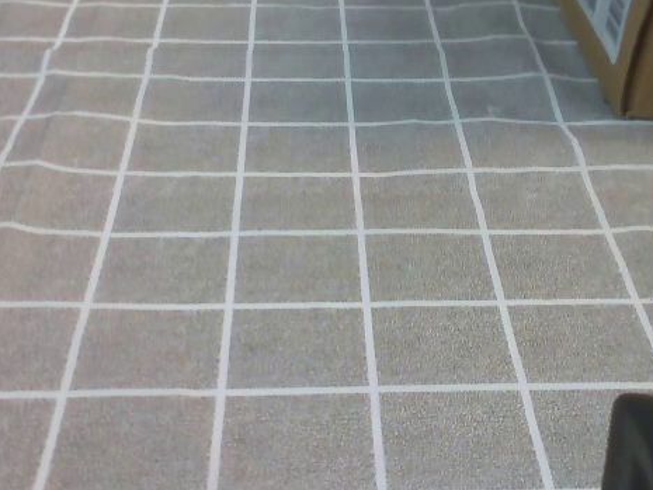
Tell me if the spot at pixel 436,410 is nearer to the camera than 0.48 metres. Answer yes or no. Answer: Yes
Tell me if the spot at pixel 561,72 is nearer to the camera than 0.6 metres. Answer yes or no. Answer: Yes
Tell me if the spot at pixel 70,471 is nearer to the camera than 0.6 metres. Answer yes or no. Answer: Yes
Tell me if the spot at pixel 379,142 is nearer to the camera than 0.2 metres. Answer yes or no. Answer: No
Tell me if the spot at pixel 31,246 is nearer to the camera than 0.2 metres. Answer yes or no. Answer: No
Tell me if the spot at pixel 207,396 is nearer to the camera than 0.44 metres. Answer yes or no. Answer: Yes
